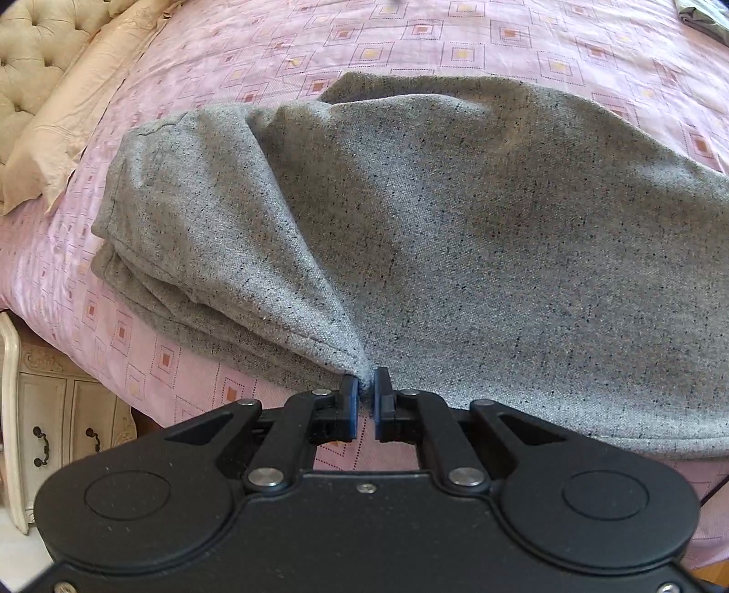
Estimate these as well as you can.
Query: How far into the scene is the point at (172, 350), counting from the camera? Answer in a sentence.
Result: Looking through the camera, the point at (172, 350) is about 24.4cm away.
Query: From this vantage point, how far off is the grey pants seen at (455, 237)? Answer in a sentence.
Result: The depth of the grey pants seen at (455, 237) is 16.9cm.
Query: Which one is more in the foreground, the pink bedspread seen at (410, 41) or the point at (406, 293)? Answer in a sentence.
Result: Checking the pink bedspread seen at (410, 41) against the point at (406, 293), the one with less depth is the point at (406, 293).
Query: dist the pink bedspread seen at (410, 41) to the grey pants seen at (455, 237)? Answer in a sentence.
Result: A straight line from the pink bedspread seen at (410, 41) to the grey pants seen at (455, 237) would be 21.2cm long.
